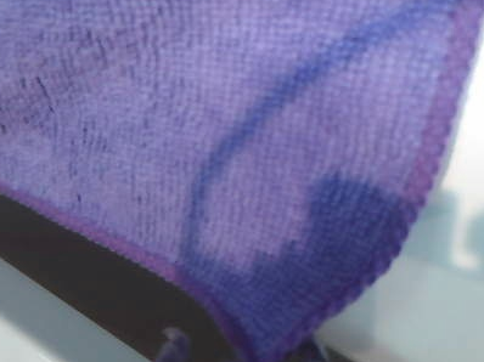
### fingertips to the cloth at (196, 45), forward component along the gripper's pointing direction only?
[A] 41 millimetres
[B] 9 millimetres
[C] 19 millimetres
A

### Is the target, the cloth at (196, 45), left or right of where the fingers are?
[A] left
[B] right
A

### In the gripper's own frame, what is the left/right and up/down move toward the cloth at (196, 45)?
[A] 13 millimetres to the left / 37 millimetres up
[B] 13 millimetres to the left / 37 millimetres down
A

